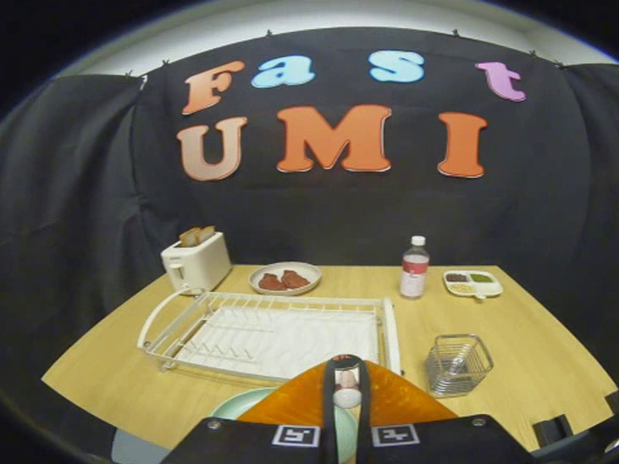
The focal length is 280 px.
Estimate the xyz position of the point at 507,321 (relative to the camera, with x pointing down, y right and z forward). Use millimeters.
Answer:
(218, 445, 477)

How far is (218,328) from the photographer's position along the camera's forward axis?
0.547 m

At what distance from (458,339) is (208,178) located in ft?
2.996

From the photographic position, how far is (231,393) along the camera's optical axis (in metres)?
0.354

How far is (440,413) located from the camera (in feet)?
0.225

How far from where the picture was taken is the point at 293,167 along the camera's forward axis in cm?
85.0

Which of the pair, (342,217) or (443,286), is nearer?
(443,286)

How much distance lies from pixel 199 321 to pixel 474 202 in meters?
0.864

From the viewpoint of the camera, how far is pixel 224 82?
78.8 centimetres

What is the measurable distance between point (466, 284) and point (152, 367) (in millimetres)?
790

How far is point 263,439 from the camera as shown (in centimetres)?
5.8

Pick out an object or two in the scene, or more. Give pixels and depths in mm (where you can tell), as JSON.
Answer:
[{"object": "white wire dish rack", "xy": [272, 336]}, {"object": "pale green plate", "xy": [235, 404], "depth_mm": 296}, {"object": "small divided food tray", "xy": [472, 283], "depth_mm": 661}, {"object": "water bottle", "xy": [414, 267]}, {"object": "white toaster", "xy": [196, 262], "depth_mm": 670}, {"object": "small metal wire basket", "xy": [458, 364]}]

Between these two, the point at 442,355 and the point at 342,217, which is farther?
the point at 342,217

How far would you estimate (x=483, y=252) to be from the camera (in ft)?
2.637

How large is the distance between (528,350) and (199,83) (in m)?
1.282

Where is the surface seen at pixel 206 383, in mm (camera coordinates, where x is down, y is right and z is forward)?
(280, -184, 377)

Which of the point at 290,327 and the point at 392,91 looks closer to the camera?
the point at 290,327

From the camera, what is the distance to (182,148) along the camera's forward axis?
0.902 meters
